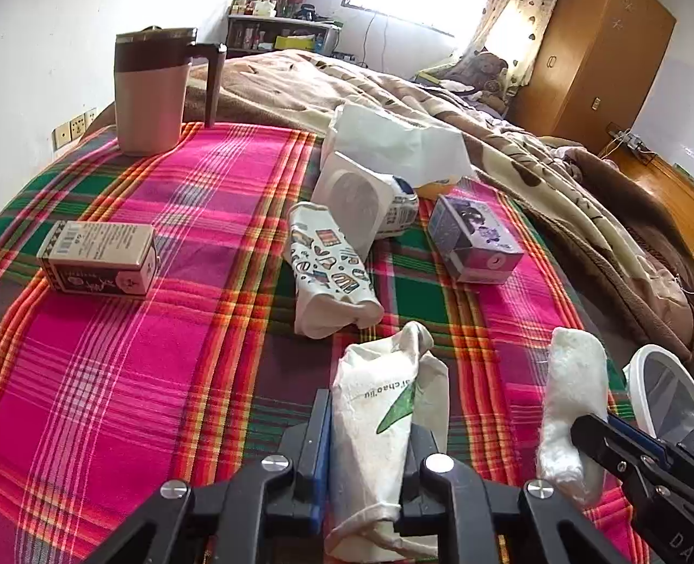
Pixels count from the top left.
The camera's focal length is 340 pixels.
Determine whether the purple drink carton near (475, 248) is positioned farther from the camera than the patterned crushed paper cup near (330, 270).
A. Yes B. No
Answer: A
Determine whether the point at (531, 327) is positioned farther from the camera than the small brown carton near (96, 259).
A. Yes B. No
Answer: A
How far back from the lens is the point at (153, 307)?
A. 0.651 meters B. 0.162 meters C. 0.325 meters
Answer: B
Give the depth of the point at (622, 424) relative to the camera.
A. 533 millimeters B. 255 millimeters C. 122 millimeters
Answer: C
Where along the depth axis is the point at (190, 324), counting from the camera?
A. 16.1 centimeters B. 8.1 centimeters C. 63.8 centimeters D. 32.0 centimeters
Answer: A
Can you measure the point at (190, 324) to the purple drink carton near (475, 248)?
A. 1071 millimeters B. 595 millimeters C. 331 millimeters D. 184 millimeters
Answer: D
